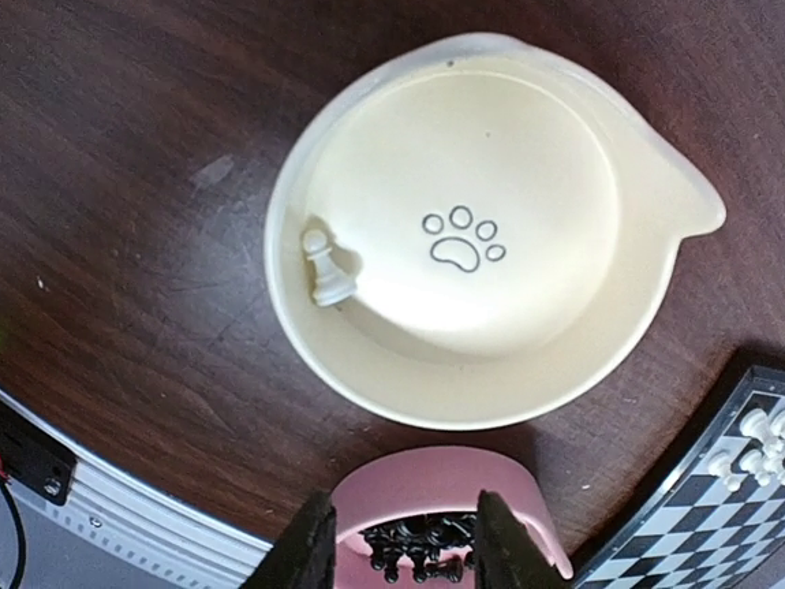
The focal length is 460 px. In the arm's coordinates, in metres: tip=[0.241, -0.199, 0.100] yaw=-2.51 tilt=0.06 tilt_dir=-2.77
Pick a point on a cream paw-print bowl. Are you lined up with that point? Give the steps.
Cream paw-print bowl: at (503, 212)
Spot straight below the gripper: (393, 320)
Offset right in the image ≈ 0.037 m
Offset up in the image ≈ 0.041 m
Image right, in the arm's axes = (cos(yaw), sin(yaw)) = (cos(-2.51), sin(-2.51)) = (-0.807, -0.590)
Image up, in the arm's axes = (-sin(yaw), cos(yaw)) = (0.590, -0.807)
Move = offset right · image right + offset up · image up = 0.037 · (-0.807, -0.590) + 0.041 · (0.590, -0.807) = (-0.006, -0.055) m
New position = tip + move = (0.241, -0.199) + (-0.006, -0.055) = (0.235, -0.254) m
Distance to move = √((-0.006)² + (-0.055)²) = 0.055 m
Lined up (within 0.02 m)? 0.055 ≥ 0.02, so no
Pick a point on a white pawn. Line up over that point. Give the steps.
White pawn: at (336, 284)
Spot straight below the gripper: (393, 320)
Offset right in the image ≈ -0.020 m
Offset up in the image ≈ 0.021 m
Image right, in the arm's axes = (cos(yaw), sin(yaw)) = (cos(-2.51), sin(-2.51)) = (-0.807, -0.590)
Image up, in the arm's axes = (-sin(yaw), cos(yaw)) = (0.590, -0.807)
Move = offset right · image right + offset up · image up = -0.020 · (-0.807, -0.590) + 0.021 · (0.590, -0.807) = (0.029, -0.005) m
New position = tip + move = (0.241, -0.199) + (0.029, -0.005) = (0.270, -0.204) m
Distance to move = √(0.029² + (-0.005)²) = 0.029 m
Lined up before the move (within 0.02 m)? 0.029 ≥ 0.02, so no
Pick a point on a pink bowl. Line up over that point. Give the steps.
Pink bowl: at (441, 478)
Spot straight below the gripper: (393, 320)
Offset right in the image ≈ 0.020 m
Offset up in the image ≈ -0.078 m
Image right, in the arm's axes = (cos(yaw), sin(yaw)) = (cos(-2.51), sin(-2.51)) = (-0.807, -0.590)
Image up, in the arm's axes = (-sin(yaw), cos(yaw)) = (0.590, -0.807)
Move = offset right · image right + offset up · image up = 0.020 · (-0.807, -0.590) + (-0.078) · (0.590, -0.807) = (-0.062, 0.051) m
New position = tip + move = (0.241, -0.199) + (-0.062, 0.051) = (0.179, -0.148) m
Distance to move = √((-0.062)² + 0.051²) = 0.080 m
Lined up before the move (within 0.02 m)? 0.080 ≥ 0.02, so no
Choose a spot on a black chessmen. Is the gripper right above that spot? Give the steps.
Black chessmen: at (418, 537)
Spot straight below the gripper: (393, 320)
Offset right in the image ≈ 0.009 m
Offset up in the image ≈ -0.121 m
Image right, in the arm's axes = (cos(yaw), sin(yaw)) = (cos(-2.51), sin(-2.51)) = (-0.807, -0.590)
Image up, in the arm's axes = (-sin(yaw), cos(yaw)) = (0.590, -0.807)
Move = offset right · image right + offset up · image up = 0.009 · (-0.807, -0.590) + (-0.121) · (0.590, -0.807) = (-0.079, 0.092) m
New position = tip + move = (0.241, -0.199) + (-0.079, 0.092) = (0.162, -0.107) m
Distance to move = √((-0.079)² + 0.092²) = 0.121 m
Lined up (within 0.02 m)? 0.121 ≥ 0.02, so no
